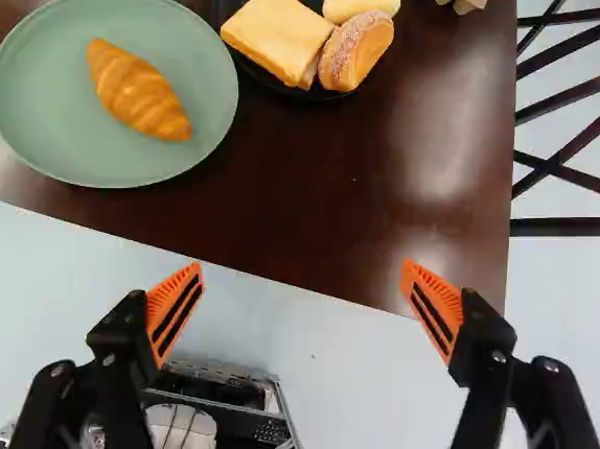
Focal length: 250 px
**What's the croissant located at <132, 89>'s width? Measure in centimetres.**
6.6

**Does the bun located at <355, 46> fit in 14cm of space side to side?**
yes

**Report the longest visible dimension of the bun located at <355, 46>. Measure in centimetres.**
12.4

**What's the length of the vector from the croissant located at <132, 89> to the bread slice located at <274, 28>? Measure in centimetres.**
18.4

**If you measured straight from the green plate located at <46, 110> to the bun located at <355, 46> with a ruler, what would you get? Measure in centimetres.**
35.6

